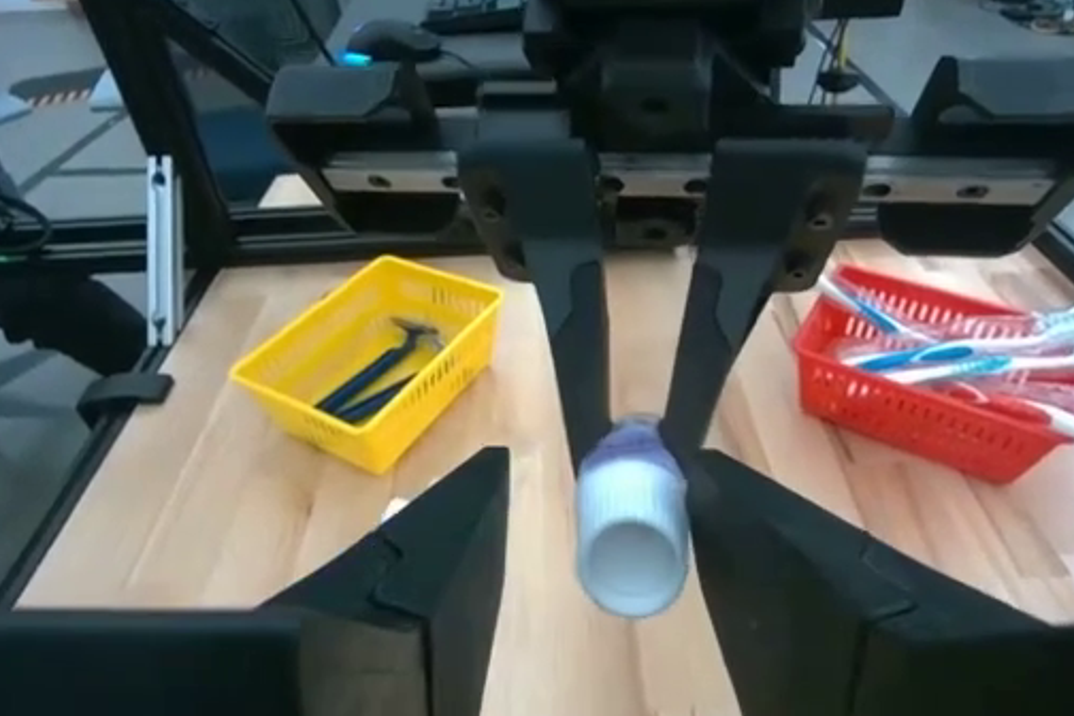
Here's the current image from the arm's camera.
> the cap how wide
approximately 15mm
> Compute the depth of the cap in camera coordinates.
approximately 99mm
> Tell me how long the cap is, end to end.
approximately 23mm
